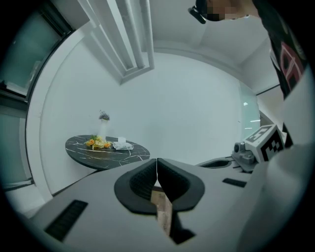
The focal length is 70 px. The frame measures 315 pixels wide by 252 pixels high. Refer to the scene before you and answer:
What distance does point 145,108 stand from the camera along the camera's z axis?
3.591 feet

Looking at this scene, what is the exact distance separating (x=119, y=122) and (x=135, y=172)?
1191 mm

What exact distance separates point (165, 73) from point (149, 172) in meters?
1.424

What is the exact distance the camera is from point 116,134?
1.088m

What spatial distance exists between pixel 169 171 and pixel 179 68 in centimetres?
156.2

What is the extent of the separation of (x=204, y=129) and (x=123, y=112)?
4.223ft

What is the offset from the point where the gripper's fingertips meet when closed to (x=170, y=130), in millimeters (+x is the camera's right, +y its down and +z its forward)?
(184, 32, 933)

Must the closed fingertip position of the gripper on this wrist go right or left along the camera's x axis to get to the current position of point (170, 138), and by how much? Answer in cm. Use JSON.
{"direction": "right", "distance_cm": 19.0}

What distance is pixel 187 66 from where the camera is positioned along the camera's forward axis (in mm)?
1130

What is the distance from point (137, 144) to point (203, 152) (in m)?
0.995

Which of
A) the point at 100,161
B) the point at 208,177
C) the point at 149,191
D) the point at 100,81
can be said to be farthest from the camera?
the point at 100,81

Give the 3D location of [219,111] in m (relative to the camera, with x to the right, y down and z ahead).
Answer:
(1.056, -0.223, 1.024)

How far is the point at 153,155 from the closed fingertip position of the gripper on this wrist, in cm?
99.6

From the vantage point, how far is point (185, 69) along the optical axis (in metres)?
1.127

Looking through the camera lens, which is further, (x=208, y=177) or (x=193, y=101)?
(x=193, y=101)

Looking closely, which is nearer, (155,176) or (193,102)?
(155,176)

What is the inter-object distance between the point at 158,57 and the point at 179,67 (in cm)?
49.3

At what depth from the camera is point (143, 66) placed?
3.829 feet

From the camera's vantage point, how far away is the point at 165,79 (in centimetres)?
112.1

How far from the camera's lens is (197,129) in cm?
102.2

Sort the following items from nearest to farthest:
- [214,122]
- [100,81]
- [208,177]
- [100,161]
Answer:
1. [208,177]
2. [100,161]
3. [100,81]
4. [214,122]

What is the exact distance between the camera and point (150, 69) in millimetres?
1158

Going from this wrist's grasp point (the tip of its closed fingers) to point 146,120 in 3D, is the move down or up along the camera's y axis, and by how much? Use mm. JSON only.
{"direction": "up", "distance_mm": 125}

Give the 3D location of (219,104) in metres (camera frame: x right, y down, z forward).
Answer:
(1.080, -0.347, 1.034)

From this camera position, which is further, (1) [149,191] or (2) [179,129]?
(2) [179,129]

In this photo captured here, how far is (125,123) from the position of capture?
1095 millimetres

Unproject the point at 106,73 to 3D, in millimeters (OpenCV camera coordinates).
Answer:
(-697, -714, 784)
